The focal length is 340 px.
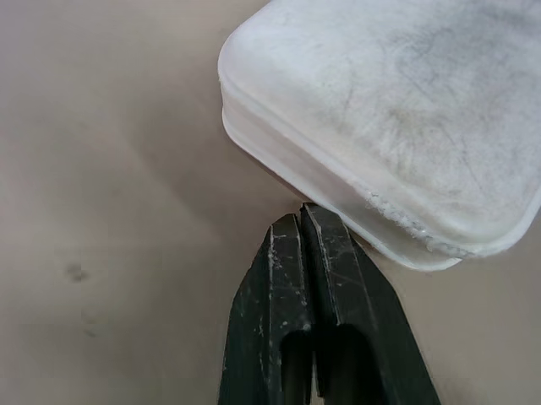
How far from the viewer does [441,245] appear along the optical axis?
78mm

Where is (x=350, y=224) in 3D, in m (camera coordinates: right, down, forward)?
(0.022, 0.006, 0.095)

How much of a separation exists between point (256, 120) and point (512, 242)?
0.07 metres

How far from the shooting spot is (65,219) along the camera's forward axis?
0.10m

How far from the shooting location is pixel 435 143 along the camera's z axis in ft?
0.27

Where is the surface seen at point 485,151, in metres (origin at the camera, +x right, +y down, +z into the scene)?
(0.054, -0.013, 0.083)

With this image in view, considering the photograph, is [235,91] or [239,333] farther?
[235,91]

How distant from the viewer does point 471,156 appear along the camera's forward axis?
82 mm

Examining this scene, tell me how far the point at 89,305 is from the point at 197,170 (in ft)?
0.16

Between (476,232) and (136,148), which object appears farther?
(136,148)

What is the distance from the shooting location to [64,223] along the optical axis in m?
0.10

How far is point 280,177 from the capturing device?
0.330 feet

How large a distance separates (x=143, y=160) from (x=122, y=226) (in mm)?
22

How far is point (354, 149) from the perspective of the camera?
80 millimetres

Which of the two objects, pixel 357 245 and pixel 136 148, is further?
pixel 136 148

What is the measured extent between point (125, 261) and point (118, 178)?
26 millimetres

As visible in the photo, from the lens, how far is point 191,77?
0.11 m

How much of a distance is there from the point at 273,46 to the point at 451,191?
0.191 feet

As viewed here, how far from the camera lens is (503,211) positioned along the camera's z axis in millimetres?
78

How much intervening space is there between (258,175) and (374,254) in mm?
41

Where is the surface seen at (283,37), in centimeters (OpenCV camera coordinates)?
(0.3, -4.6, 9.1)
